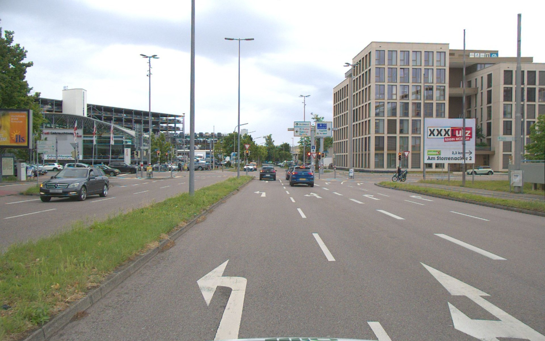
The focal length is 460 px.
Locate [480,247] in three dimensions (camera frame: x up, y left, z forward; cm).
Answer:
(-148, -400, 898)

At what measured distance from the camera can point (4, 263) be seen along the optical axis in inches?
237

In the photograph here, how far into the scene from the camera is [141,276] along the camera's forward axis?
633 cm

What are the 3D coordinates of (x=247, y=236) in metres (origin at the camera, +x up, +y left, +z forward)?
(-1.41, 0.62, 9.90)

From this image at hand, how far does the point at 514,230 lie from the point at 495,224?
46.5 inches

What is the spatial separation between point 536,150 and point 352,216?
46.2 meters

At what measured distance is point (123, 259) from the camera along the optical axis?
252 inches

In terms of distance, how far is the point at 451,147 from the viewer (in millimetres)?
45656

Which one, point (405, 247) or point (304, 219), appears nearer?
point (405, 247)

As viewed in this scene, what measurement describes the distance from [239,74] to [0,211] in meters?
27.6

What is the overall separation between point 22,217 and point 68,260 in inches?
336

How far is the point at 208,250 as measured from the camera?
27.0ft

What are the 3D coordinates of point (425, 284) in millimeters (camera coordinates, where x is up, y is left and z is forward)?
(-1483, -1989, 6125)

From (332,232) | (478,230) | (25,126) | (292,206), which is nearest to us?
(332,232)

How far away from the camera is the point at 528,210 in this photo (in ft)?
55.6

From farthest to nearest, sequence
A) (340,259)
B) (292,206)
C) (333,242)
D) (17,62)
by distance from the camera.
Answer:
(17,62), (292,206), (333,242), (340,259)

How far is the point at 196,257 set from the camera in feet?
25.1

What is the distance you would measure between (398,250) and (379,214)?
657 cm

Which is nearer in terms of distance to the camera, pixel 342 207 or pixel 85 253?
pixel 85 253

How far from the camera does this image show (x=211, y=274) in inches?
256

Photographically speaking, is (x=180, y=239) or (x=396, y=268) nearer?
(x=396, y=268)

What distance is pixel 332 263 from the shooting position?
7267 mm

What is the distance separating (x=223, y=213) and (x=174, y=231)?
4.61 meters
